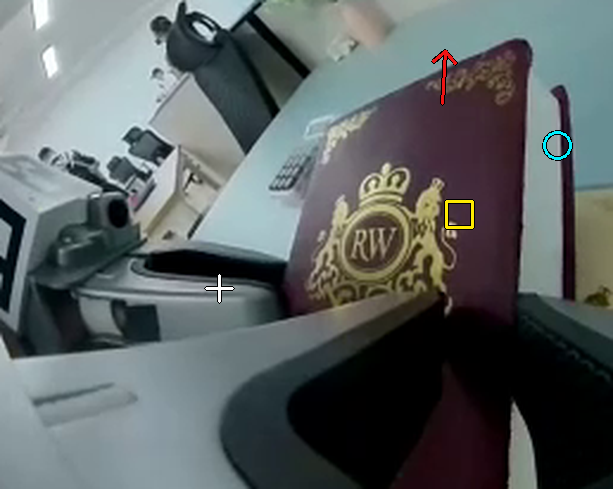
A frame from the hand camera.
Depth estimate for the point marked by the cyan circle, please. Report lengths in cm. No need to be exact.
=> That's 10 centimetres.
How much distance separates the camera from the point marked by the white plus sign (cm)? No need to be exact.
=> Close to 20 centimetres.
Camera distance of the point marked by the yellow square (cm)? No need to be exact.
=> It's roughly 11 centimetres from the lens.
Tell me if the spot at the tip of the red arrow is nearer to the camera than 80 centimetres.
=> yep
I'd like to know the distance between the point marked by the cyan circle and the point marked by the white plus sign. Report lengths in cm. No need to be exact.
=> Somewhere around 17 centimetres.
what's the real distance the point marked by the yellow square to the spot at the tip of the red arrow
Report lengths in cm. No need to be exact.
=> They're about 46 centimetres apart.
